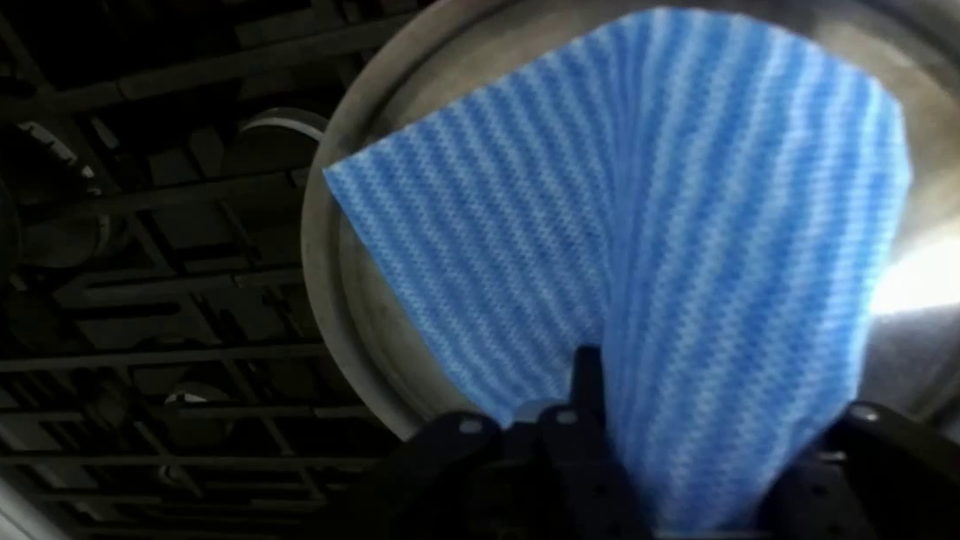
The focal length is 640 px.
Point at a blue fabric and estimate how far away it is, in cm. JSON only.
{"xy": [670, 248], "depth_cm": 12.0}
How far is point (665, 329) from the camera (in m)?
0.12
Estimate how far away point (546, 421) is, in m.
0.13
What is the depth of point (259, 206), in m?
0.32
